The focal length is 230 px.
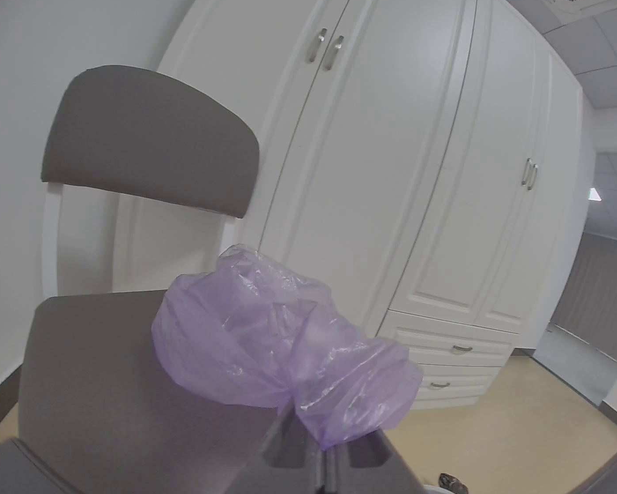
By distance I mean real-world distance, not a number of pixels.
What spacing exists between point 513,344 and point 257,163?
1.266 meters

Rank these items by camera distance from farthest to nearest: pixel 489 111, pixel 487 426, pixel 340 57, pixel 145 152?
pixel 487 426 → pixel 489 111 → pixel 340 57 → pixel 145 152

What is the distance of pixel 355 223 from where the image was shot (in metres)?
0.574

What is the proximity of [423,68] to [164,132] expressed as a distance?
654 mm

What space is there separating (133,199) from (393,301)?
2.509 ft

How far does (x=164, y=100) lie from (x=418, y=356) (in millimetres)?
954

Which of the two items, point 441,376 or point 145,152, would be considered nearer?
point 145,152

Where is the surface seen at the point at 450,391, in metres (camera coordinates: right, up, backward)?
(0.613, -0.625, -0.767)

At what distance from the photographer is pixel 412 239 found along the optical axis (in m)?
0.600

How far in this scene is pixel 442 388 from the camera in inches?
29.67

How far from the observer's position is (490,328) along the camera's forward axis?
715mm

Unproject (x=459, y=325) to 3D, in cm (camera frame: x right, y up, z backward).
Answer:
(53.8, -27.5, -68.6)

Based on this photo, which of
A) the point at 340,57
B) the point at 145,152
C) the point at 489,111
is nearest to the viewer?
the point at 145,152

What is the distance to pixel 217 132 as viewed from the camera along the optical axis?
1.279 feet

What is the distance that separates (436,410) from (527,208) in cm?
94.1

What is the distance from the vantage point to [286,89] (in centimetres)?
48.9

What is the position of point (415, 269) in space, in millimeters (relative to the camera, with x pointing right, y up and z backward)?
(312, -63, -620)

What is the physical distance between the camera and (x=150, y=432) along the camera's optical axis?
0.137 m

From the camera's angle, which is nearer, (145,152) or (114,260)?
(145,152)

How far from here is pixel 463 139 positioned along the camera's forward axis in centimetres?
55.0

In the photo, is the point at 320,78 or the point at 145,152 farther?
the point at 320,78

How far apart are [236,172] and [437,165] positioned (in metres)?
0.518

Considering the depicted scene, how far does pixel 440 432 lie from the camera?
65.1 cm
